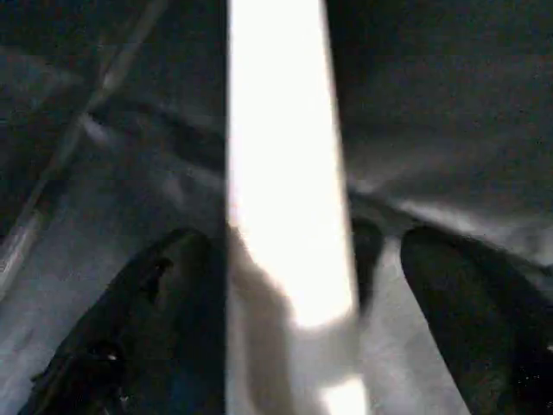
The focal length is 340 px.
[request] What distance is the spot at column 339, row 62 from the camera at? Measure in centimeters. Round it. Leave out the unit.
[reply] 15
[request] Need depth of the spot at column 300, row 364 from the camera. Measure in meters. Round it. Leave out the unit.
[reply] 0.08
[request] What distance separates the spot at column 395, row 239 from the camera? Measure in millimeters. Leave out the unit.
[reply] 133
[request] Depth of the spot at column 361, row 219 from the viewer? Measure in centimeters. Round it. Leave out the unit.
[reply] 13
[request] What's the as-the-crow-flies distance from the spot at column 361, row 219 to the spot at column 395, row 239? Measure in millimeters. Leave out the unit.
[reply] 15
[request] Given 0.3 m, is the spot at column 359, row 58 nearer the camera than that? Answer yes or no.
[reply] Yes
